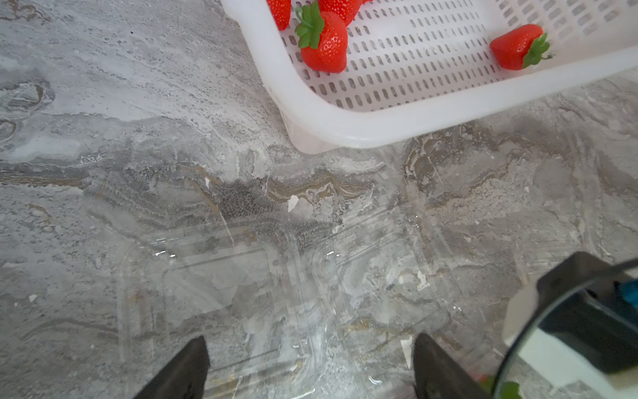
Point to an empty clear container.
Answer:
(218,295)

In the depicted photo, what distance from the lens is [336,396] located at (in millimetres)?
169

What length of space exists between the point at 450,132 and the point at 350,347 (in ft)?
0.660

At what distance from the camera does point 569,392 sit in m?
0.220

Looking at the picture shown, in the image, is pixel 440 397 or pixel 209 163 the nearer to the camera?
pixel 440 397

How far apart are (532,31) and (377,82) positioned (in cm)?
15.4

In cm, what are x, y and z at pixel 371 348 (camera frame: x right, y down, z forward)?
(3.7, 9.8, 18.3)

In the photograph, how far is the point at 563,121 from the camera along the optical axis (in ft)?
1.003

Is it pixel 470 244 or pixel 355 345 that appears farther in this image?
pixel 470 244

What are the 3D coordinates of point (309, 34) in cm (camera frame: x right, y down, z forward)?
(-0.7, -10.7, 18.1)

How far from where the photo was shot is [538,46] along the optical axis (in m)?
0.244

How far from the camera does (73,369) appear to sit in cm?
13.5

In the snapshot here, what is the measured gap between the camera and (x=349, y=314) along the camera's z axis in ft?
0.605

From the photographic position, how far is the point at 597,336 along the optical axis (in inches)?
4.07

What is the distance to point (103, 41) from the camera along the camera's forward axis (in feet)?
0.593

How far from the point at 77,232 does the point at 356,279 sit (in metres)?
0.181

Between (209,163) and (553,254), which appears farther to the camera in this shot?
(553,254)

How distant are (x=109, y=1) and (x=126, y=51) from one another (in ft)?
0.140
